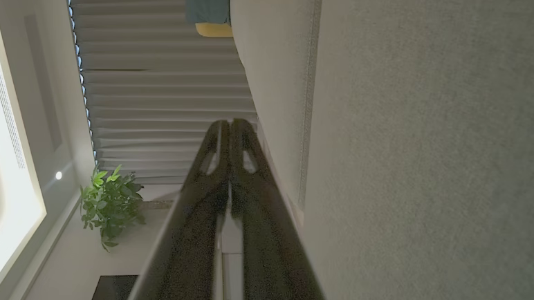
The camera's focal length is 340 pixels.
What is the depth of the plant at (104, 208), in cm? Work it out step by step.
Real size ≈ 72.2 cm
Opposite edges: (84, 225), (136, 183)
Size in pixels = √((136 − 84)² + (225 − 183)²) = 67 px
Distance from the camera = focal length × real size ÷ size in pixels = 340 × 72.2 ÷ 67 = 366.4 cm
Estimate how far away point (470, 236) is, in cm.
16.0
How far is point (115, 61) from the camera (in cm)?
394.6
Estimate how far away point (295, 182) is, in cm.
72.7
